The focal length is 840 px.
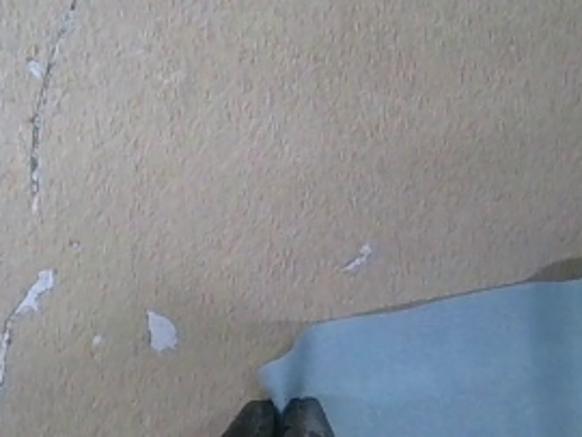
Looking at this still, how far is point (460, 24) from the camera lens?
0.145 meters

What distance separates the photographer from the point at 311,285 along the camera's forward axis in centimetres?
14.9

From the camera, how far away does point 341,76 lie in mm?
144

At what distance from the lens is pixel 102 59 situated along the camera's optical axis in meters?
0.140

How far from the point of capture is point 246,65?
14.2cm

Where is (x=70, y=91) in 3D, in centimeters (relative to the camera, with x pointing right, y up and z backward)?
(-3.6, 2.0, -14.0)

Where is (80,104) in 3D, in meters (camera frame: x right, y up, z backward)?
(-0.034, 0.018, -0.140)

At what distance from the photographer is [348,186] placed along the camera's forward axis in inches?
5.77

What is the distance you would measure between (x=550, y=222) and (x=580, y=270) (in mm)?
11

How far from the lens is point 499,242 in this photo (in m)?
0.151

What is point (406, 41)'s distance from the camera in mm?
144

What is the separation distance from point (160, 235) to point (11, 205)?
25 millimetres

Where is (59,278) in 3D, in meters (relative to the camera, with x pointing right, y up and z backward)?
(-0.039, -0.010, -0.144)

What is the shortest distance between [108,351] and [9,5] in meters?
0.059

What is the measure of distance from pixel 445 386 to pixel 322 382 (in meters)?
0.023

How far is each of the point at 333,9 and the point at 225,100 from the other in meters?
0.023

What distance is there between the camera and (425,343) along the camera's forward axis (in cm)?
15.2

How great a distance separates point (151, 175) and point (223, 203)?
0.042ft
